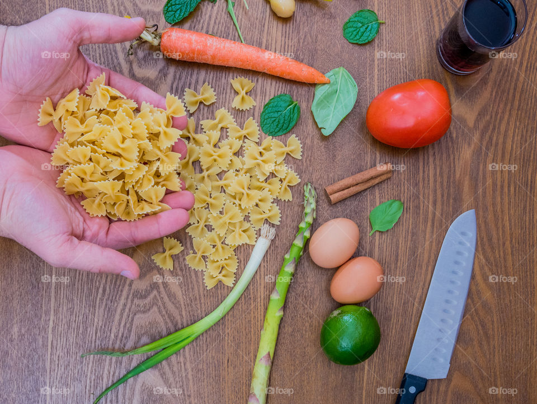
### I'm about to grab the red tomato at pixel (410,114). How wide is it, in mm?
63 millimeters

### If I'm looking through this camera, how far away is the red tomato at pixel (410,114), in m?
0.484 meters

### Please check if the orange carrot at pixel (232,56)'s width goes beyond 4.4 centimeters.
No

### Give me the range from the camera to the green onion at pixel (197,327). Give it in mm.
515 millimeters

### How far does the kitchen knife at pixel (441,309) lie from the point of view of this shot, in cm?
51.5 centimeters

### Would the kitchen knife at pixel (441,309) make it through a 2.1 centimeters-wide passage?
No

